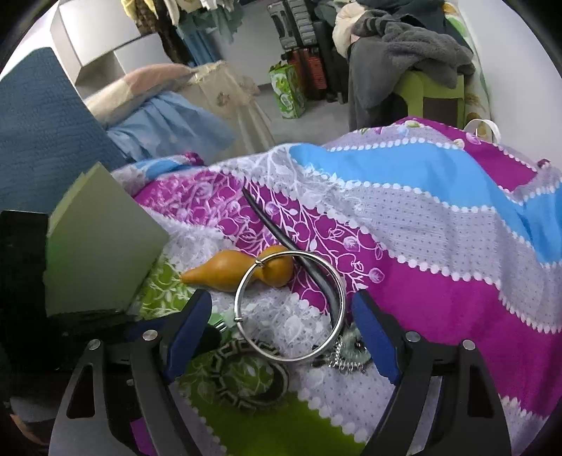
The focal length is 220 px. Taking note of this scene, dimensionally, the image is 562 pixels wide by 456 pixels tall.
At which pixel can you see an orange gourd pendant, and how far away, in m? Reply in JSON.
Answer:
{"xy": [242, 268], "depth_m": 0.139}

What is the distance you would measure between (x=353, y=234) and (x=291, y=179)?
0.073 metres

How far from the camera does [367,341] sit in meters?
0.084

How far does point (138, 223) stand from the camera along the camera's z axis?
17.0cm

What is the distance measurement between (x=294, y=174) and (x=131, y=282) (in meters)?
0.187

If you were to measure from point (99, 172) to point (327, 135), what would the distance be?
3.617 ft

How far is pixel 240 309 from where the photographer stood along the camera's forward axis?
12.1 centimetres

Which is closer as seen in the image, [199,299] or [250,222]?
[199,299]

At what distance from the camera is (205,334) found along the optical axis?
0.121 metres

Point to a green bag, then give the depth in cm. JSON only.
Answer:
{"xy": [287, 89], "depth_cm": 109.5}

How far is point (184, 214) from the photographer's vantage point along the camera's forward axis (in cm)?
21.8

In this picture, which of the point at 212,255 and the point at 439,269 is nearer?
the point at 439,269

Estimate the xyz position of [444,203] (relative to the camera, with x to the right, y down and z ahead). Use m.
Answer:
(0.126, -0.023, 0.127)

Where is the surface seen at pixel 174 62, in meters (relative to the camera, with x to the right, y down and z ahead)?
(-0.830, -1.364, 1.149)

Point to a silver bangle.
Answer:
(290, 309)

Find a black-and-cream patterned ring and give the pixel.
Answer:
(252, 377)

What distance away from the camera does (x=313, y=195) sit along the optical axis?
171 mm

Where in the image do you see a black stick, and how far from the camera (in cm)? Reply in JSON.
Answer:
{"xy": [281, 238], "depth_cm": 16.0}

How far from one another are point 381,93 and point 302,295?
503 millimetres

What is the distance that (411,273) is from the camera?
120 millimetres

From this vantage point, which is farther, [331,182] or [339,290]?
[331,182]

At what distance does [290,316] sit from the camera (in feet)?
0.431
